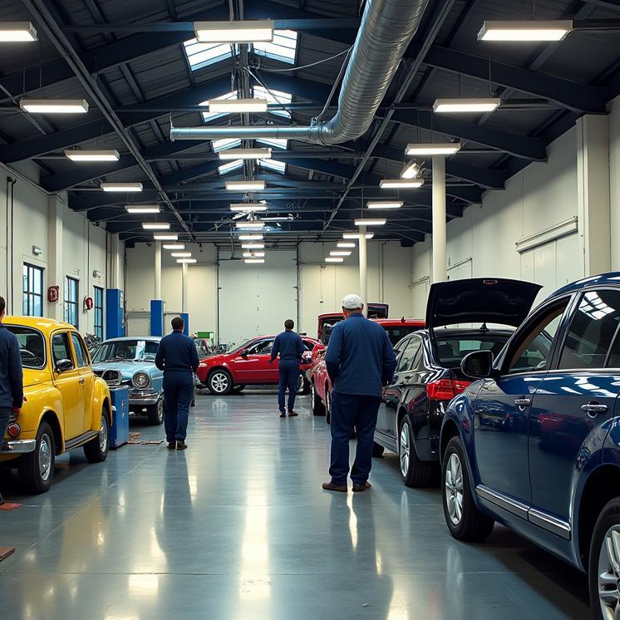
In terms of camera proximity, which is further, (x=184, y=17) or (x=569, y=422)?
(x=184, y=17)

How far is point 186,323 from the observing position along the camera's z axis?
111ft

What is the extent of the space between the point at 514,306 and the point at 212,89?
12.7 meters

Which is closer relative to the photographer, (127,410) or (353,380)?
(353,380)

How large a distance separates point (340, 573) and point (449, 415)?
1450mm

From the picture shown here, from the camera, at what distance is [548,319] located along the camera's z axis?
178 inches

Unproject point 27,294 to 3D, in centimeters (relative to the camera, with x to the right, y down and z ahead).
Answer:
(-789, -43, 2091)

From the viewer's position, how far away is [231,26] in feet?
33.9

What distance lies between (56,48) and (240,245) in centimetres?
2354

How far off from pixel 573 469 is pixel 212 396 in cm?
1823

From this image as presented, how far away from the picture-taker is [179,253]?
114 feet

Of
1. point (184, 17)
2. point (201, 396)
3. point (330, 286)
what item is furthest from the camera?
point (330, 286)

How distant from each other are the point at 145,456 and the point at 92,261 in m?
20.1

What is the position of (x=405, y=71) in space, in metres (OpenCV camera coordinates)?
(1.88, -4.71, 15.42)

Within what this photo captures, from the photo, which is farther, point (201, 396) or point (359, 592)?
point (201, 396)

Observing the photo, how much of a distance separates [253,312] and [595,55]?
24.1 metres

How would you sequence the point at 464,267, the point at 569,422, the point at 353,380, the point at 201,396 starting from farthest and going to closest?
the point at 464,267
the point at 201,396
the point at 353,380
the point at 569,422

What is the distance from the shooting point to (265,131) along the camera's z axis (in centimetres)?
1613

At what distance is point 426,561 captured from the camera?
4912mm

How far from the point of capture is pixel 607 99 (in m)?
15.1

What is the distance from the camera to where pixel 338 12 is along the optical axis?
45.7 feet

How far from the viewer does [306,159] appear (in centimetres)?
2394

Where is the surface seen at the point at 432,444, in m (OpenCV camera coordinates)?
(1.11, 1.23, 6.99)
